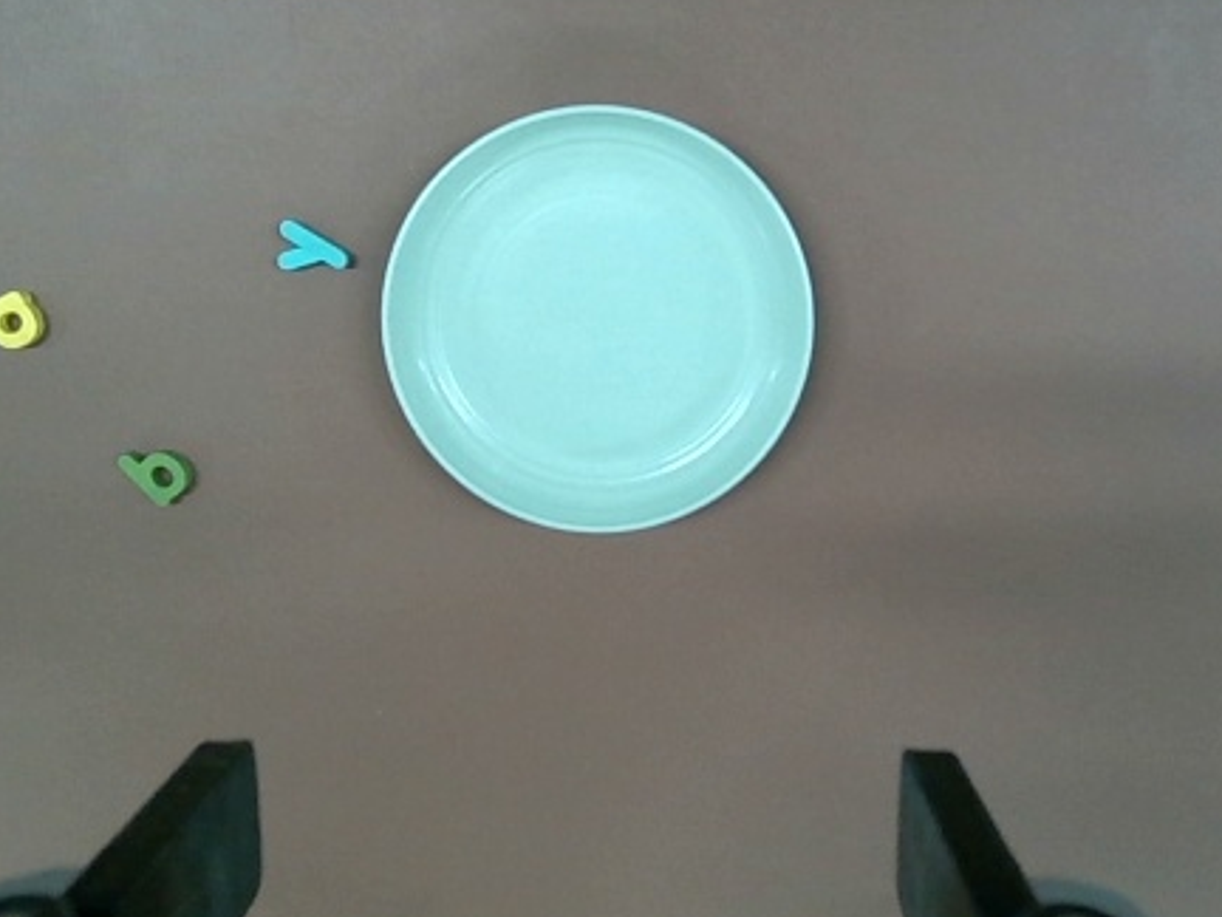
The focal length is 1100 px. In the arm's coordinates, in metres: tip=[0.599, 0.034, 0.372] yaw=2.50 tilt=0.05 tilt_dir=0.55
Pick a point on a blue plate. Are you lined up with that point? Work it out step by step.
Blue plate: at (601, 321)
Where the gripper would land: (645, 372)
Error right in the image: about -0.020 m
Error up in the image: about 0.025 m
Image right, in the arm's axes = (cos(yaw), sin(yaw)) = (cos(2.50), sin(2.50)) = (-0.801, 0.598)
Image up, in the arm's axes = (-sin(yaw), cos(yaw)) = (-0.598, -0.801)
Move = error right * image right + error up * image up = -0.020 * (-0.801, 0.598) + 0.025 * (-0.598, -0.801) = (0.001, -0.032) m
New position = tip + move = (0.599, 0.034) + (0.001, -0.032) = (0.600, 0.002) m
Length of the move = sqrt(0.001^2 + (-0.032)^2) = 0.032 m
Lined up (within 0.02 m)? 0.032 >= 0.02, so no
